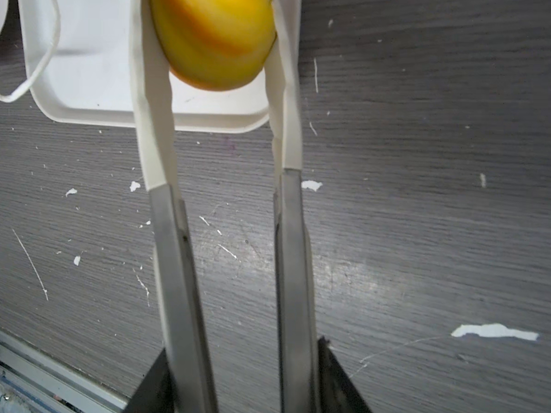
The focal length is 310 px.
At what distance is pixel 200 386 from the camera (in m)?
0.07

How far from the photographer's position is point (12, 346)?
0.35 metres

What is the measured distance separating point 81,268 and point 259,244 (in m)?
0.18

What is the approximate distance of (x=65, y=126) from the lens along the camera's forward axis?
0.24 metres

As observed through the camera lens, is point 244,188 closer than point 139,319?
Yes

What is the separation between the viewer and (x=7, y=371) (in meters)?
0.37

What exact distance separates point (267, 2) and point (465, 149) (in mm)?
113

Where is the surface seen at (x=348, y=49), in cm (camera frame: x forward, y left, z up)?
(15.9, -3.7, 7.6)

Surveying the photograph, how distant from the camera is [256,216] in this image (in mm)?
200

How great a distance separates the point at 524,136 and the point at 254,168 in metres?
0.13

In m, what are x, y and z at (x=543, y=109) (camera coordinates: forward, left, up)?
(0.141, -0.112, 0.039)

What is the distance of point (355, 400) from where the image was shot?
0.07 m

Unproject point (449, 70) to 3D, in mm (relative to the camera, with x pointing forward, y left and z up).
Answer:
(148, -79, 59)

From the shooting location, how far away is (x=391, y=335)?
18.8 centimetres

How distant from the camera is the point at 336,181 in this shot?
0.584ft

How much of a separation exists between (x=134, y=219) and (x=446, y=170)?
0.21m

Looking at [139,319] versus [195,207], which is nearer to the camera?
[195,207]

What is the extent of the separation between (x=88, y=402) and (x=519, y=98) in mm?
411

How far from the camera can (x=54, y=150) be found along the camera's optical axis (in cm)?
25.3

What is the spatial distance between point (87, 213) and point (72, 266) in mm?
58

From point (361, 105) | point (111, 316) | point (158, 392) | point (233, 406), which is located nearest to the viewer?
point (158, 392)

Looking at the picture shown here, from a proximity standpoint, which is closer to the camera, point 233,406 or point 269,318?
point 269,318

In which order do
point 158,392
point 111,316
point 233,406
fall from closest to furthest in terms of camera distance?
1. point 158,392
2. point 233,406
3. point 111,316
